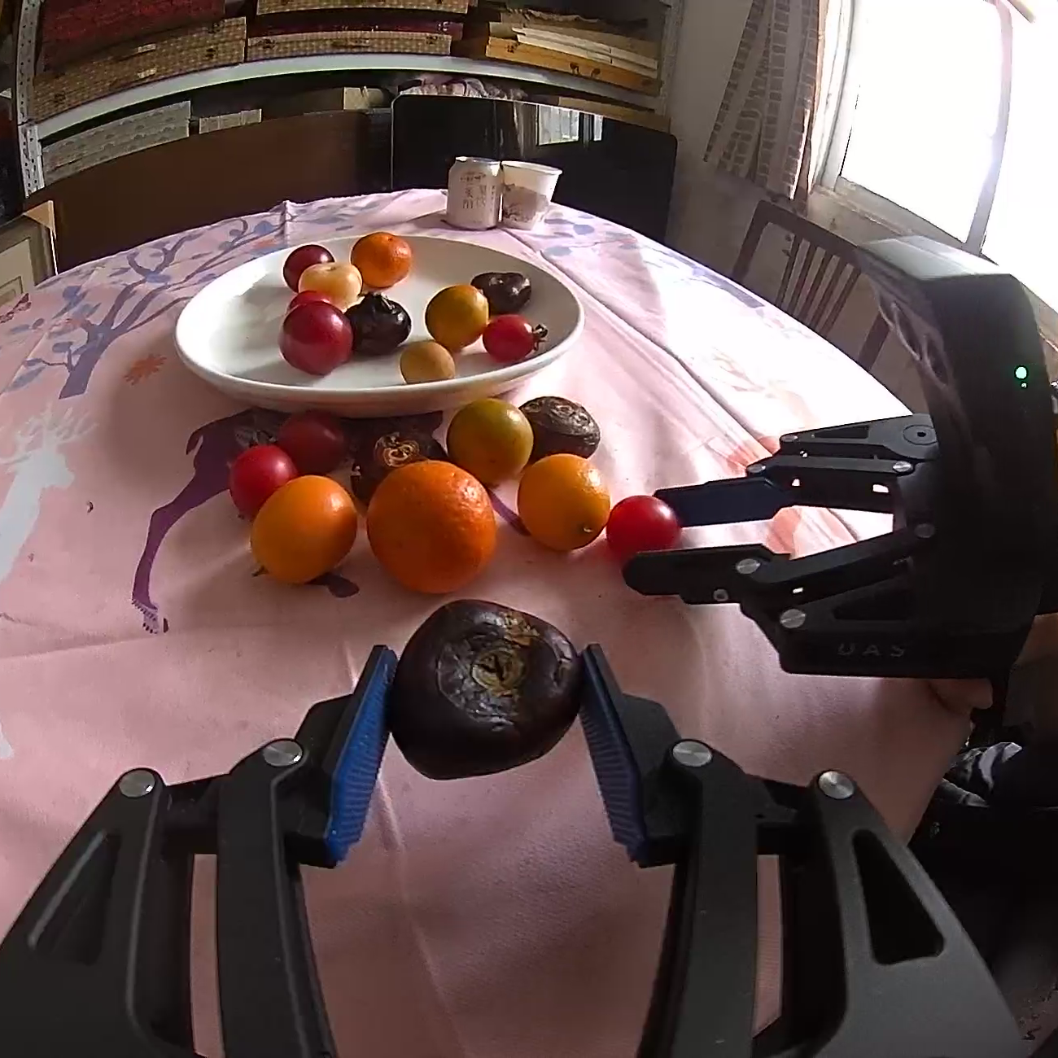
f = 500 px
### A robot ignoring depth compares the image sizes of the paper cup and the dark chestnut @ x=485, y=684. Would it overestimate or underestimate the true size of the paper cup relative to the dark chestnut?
underestimate

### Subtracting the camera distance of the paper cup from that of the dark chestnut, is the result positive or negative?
negative

